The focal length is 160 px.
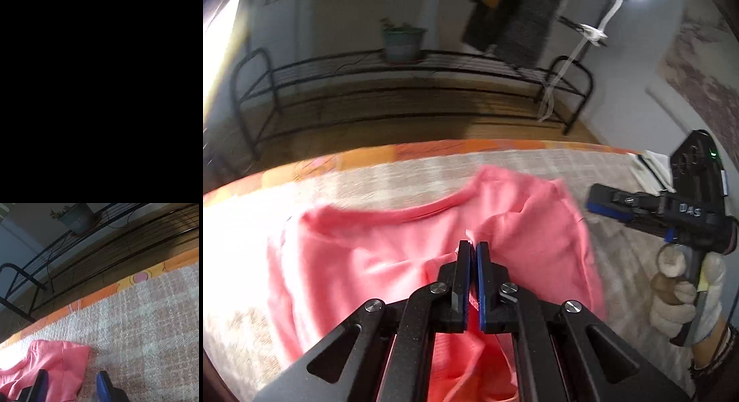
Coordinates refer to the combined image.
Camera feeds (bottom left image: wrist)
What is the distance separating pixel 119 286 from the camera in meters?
0.19

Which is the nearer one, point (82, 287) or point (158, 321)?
point (158, 321)

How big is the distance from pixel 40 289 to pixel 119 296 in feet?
3.67

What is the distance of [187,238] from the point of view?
0.64 m

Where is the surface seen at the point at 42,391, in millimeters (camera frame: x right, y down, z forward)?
(-35, 57, 90)

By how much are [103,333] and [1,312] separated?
1.78m

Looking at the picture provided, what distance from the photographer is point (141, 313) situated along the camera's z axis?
14.3 centimetres

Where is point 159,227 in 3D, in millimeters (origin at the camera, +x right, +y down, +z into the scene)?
(341, -412, 791)

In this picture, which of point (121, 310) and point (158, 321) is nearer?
point (158, 321)

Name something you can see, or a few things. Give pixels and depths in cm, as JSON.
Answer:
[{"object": "checked beige blanket", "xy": [188, 346], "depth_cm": 10.1}]

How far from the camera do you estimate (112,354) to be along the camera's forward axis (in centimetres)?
13.4

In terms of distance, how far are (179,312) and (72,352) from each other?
0.10m

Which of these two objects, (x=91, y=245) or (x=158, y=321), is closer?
(x=158, y=321)

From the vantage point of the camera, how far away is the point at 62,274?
3.625 ft

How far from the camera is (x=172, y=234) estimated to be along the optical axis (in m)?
0.71

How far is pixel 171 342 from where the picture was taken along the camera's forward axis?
0.362 feet

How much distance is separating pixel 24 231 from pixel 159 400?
1.29 meters

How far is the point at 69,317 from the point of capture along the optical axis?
206 mm
